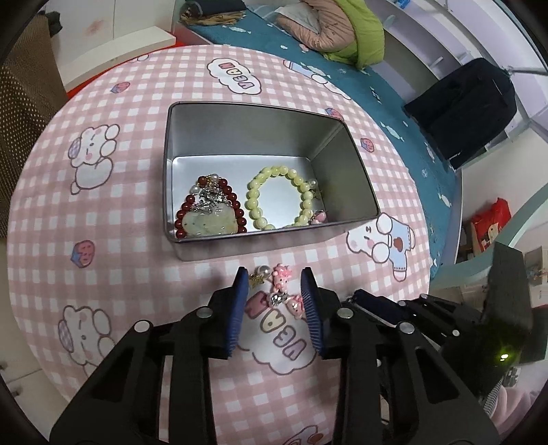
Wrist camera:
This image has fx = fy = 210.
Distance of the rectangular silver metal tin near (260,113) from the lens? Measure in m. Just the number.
0.143

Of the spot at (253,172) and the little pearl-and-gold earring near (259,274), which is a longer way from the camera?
spot at (253,172)

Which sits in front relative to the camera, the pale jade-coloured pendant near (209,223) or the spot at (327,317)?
spot at (327,317)

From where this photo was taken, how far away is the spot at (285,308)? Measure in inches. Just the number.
6.4

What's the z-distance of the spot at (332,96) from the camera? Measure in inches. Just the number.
11.6

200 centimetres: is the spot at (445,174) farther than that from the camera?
no

